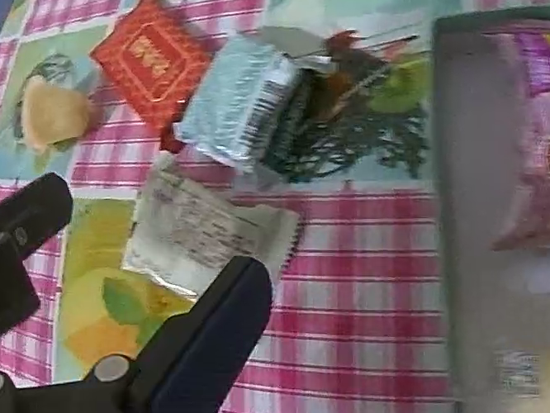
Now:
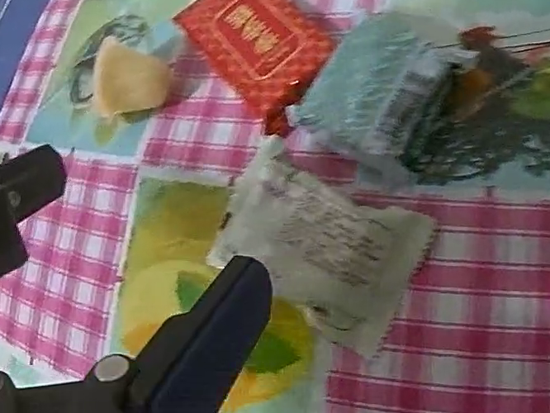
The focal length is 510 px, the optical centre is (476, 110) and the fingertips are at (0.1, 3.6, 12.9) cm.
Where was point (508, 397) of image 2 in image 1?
[373, 377]
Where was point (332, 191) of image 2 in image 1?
[212, 195]
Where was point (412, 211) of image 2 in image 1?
[280, 208]
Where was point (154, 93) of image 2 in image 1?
[75, 123]
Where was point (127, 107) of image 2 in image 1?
[54, 138]
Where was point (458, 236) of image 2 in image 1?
[323, 228]
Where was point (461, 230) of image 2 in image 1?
[324, 222]
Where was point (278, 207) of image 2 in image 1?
[167, 213]
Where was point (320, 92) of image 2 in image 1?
[196, 109]
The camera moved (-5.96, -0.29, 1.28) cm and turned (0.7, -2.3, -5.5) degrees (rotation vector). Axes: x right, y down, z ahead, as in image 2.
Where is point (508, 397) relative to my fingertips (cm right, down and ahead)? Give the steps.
Same point in image 1: (373, 377)
Lens distortion: too large to triangulate
Depth by eye ~ 18.0 cm
Right of the camera ~ 1.3 cm
Down from the camera ~ 11.4 cm
From the fingertips = (right, down, depth) - fingertips = (1.3, 11.4, 18.0) - (0.1, 3.6, 12.9) = (1.2, 7.8, 5.1) cm
If I closed now, would that point be between the fingertips? no
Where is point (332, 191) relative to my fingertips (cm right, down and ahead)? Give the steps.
Same point in image 1: (212, 195)
Lens distortion: too large to triangulate
Depth by eye ~ 20.4 cm
Right of the camera ~ -6.0 cm
Down from the camera ~ 3.4 cm
From the fingertips = (right, down, depth) - fingertips = (-6.0, 3.4, 20.4) - (0.1, 3.6, 12.9) = (-6.1, -0.2, 7.5) cm
If I closed now, would that point be between the fingertips? no
